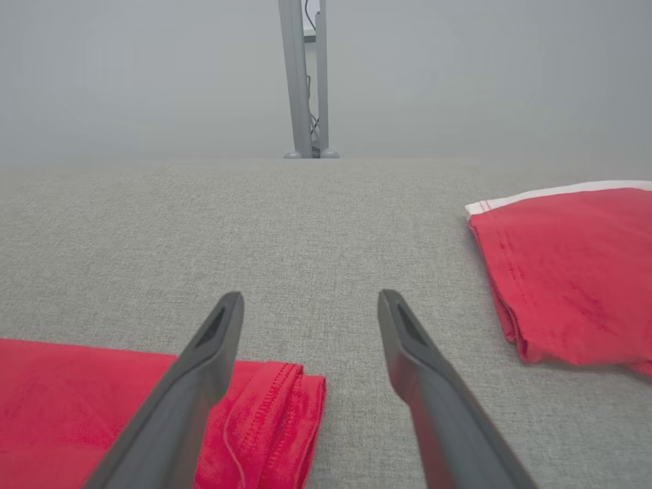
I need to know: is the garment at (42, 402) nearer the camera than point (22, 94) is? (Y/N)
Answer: Y.
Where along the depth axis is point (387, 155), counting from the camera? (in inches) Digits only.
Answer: 27.0
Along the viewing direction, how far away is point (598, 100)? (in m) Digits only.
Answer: 0.587
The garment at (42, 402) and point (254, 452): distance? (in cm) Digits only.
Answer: 12.7
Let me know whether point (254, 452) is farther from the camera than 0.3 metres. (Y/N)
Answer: N.
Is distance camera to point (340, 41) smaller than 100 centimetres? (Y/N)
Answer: Y.
